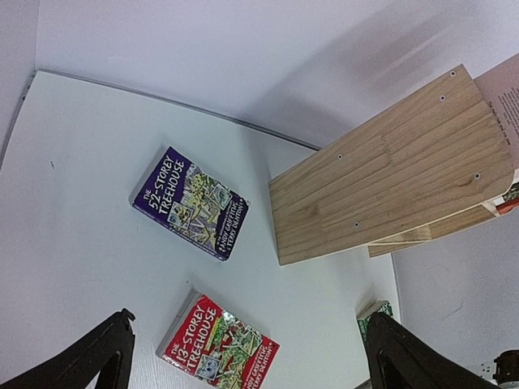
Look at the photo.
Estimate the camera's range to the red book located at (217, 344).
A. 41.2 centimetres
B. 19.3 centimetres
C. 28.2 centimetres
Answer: A. 41.2 centimetres
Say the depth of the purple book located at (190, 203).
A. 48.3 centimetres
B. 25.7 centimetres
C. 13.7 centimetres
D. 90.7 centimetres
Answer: A. 48.3 centimetres
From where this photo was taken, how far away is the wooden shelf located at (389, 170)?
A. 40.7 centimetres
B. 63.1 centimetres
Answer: A. 40.7 centimetres
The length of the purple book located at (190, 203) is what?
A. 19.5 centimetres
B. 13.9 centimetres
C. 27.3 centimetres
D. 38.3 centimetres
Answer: A. 19.5 centimetres
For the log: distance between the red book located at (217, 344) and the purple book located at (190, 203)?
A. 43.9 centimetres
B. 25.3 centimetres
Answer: B. 25.3 centimetres
